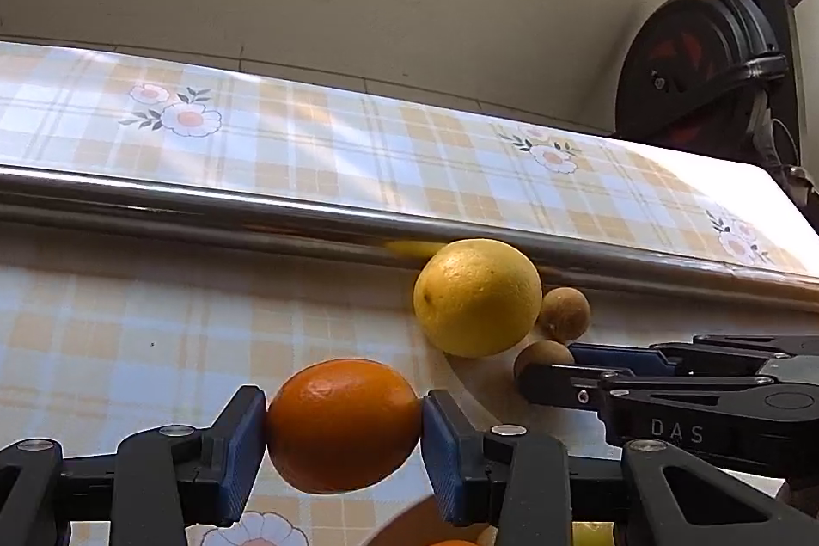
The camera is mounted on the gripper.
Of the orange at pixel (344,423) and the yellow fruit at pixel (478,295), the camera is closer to the orange.
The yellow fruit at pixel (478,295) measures 0.059 m across.
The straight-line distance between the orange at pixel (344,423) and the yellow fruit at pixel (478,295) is 0.154 m.
